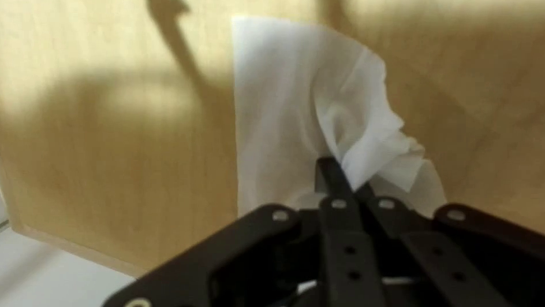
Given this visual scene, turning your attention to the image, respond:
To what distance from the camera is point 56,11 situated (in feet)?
0.655

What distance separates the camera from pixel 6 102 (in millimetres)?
244

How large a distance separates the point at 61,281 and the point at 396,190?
4.987 ft

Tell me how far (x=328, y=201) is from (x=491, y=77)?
0.228 ft

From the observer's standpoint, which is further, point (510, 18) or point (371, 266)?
point (510, 18)

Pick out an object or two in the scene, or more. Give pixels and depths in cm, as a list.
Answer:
- worktop (112, 187): 24.1 cm
- napkin (275, 106): 16.4 cm

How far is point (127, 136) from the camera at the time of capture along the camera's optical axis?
0.718 ft

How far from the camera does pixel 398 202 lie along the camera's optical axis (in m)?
0.130

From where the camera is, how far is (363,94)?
15.1 cm

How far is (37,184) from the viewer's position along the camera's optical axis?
0.268 metres

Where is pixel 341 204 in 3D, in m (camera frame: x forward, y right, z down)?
(0.129, 0.021, 0.016)

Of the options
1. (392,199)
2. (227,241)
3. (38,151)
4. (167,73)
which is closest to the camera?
(227,241)

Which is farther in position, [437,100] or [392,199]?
[437,100]

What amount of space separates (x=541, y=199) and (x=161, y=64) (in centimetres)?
16.1

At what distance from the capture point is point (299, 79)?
156mm

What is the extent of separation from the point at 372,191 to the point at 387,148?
1.6cm

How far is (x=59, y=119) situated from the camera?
23.3cm

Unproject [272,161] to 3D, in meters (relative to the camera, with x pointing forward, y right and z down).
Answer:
(0.173, 0.000, 0.003)
